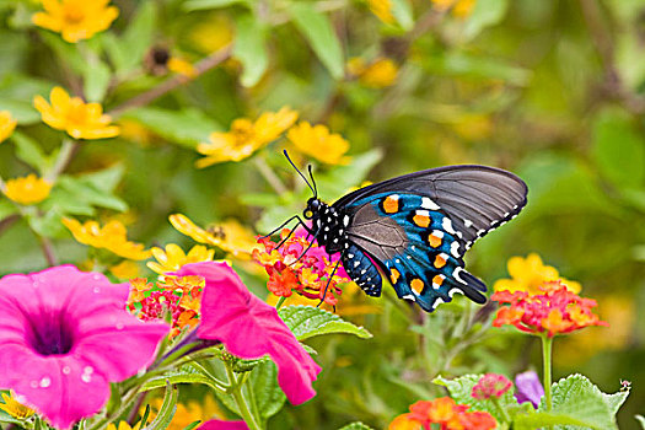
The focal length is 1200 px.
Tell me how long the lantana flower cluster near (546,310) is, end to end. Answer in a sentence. It measures roughly 0.03m.
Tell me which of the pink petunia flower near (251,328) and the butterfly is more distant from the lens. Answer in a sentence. The butterfly is further.
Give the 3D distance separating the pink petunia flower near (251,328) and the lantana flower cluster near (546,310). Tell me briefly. Roughly 0.07m in a straight line.
